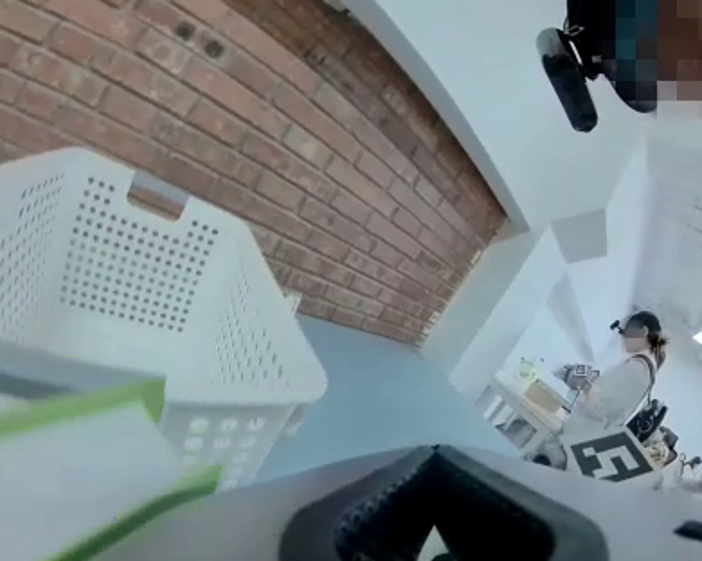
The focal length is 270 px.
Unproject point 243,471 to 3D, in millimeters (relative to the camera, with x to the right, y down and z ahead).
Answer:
(-78, 122, 158)

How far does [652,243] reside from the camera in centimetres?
208.5

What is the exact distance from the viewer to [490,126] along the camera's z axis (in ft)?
2.068

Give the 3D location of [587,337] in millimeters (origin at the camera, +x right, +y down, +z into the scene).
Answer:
(2576, 582, 2206)

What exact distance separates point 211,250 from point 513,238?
1.023 meters

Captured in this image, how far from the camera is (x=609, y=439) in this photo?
0.126 m

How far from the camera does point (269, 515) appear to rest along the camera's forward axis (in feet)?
0.181

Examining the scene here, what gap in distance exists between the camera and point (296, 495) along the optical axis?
65 millimetres

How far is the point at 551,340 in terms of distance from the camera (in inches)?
77.35

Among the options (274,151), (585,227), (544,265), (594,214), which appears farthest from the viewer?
(544,265)

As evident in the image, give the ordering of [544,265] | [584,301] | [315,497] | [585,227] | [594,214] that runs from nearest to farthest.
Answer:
[315,497] < [594,214] < [585,227] < [544,265] < [584,301]

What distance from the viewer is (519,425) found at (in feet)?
7.152

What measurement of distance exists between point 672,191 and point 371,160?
115.49 inches

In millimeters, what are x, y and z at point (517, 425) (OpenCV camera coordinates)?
(1661, 1512, 2194)

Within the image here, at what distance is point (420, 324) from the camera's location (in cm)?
106.9

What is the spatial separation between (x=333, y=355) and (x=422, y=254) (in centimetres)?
46.6

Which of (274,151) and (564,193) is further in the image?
(564,193)

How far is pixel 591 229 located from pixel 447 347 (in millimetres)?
783

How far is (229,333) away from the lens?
0.286 m

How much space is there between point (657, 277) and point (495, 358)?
4103 millimetres

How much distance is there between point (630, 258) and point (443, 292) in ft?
8.729

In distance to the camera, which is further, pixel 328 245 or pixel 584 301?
pixel 584 301

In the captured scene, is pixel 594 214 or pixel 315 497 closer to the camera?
pixel 315 497
